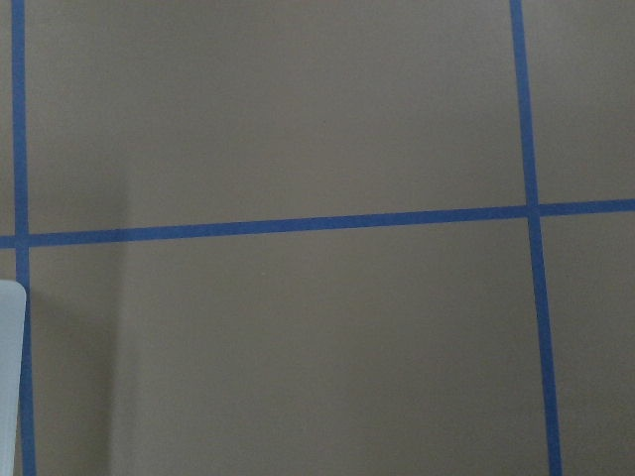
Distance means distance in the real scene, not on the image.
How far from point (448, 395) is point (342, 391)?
8.3 cm

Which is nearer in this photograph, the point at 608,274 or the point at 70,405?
the point at 70,405

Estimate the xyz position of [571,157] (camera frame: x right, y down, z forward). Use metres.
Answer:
(0.206, -0.068, 0.374)

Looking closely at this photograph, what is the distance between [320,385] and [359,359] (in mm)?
36

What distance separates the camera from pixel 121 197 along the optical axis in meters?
0.357

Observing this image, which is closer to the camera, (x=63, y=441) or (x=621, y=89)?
(x=63, y=441)

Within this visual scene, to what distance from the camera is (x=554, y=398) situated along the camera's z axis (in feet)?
1.183

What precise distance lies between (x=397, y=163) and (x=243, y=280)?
6.00 inches

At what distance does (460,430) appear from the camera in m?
0.356

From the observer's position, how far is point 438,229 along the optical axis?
36.5cm

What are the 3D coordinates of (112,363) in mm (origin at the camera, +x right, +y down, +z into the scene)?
(-155, 93, 349)

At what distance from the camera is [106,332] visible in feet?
1.149

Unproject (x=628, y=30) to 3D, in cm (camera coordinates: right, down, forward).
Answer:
(25.9, -17.6, 38.2)

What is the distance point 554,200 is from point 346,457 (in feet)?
0.853

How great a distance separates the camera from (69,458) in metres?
0.343

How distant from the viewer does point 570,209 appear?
1.218 feet

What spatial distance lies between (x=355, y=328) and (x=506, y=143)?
0.192 meters

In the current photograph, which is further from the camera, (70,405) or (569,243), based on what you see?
(569,243)

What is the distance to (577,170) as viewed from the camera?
37.3 cm

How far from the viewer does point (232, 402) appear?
351mm

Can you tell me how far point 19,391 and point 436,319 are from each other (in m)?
0.321
